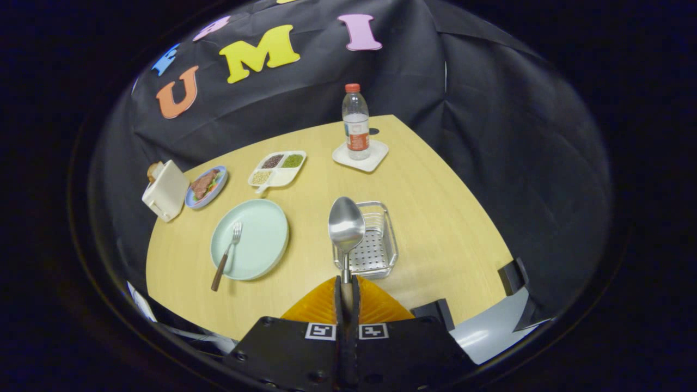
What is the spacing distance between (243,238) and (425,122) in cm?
101.7

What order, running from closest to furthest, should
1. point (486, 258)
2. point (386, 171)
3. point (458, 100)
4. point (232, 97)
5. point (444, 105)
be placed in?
point (486, 258)
point (386, 171)
point (232, 97)
point (458, 100)
point (444, 105)

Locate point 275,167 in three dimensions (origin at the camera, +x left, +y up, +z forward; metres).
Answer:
(0.232, 0.112, 0.478)

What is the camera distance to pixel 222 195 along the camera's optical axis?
44.1 cm

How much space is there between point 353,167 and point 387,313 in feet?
1.375

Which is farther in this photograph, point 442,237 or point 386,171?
point 386,171

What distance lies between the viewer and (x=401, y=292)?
22.8 cm

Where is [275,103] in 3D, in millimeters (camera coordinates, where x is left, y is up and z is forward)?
(358, 514, 629)

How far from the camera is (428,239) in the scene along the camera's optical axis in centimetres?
29.1

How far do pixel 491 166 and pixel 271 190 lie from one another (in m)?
0.900

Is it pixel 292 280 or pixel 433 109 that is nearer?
pixel 292 280

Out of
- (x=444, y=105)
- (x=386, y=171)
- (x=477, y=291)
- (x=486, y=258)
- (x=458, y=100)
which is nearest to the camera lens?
(x=477, y=291)

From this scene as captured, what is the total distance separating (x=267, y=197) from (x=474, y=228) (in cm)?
49.0

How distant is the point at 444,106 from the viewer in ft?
2.382

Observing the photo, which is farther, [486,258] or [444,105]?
[444,105]

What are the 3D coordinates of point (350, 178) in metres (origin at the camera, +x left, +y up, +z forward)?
(0.006, 0.064, 0.430)

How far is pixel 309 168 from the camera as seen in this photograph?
478mm

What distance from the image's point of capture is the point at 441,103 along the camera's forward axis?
0.719 meters

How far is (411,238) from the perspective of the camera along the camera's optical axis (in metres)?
0.297

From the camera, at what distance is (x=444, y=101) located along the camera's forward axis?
701 millimetres

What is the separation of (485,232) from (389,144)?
40.6 centimetres

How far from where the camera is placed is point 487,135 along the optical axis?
1.852 feet

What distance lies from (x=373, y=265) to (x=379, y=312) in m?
0.193
